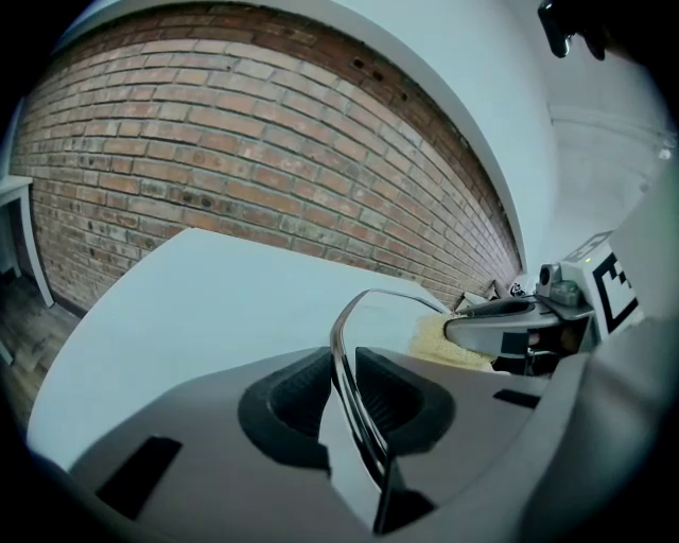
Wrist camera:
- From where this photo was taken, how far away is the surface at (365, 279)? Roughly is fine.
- That's 46 cm.
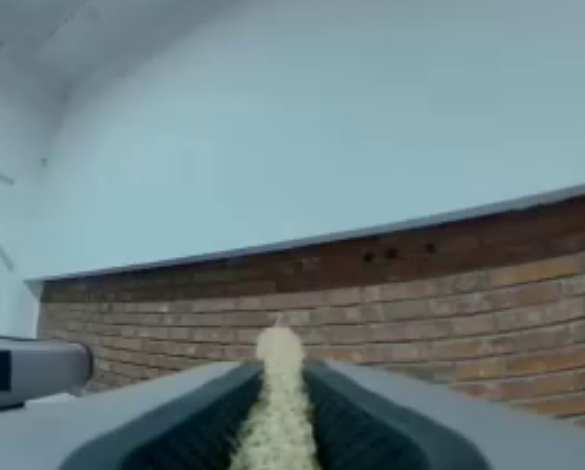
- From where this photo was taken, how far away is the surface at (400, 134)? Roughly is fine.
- That's 94 cm.
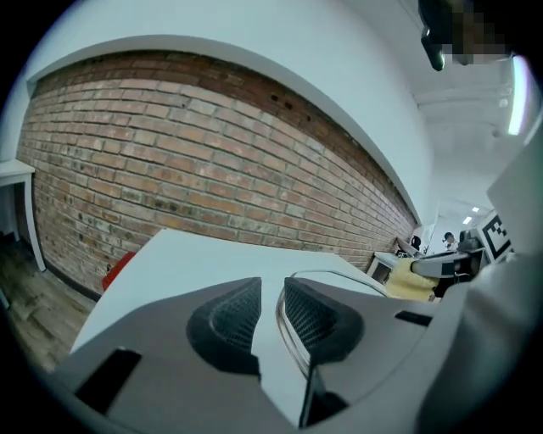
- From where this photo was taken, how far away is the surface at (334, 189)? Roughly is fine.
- That's 69 cm.
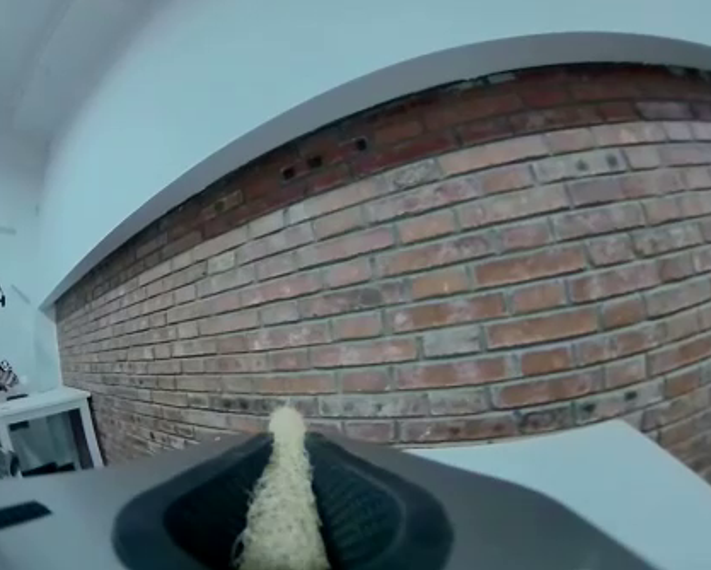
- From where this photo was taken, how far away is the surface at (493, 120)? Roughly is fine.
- That's 50 cm.
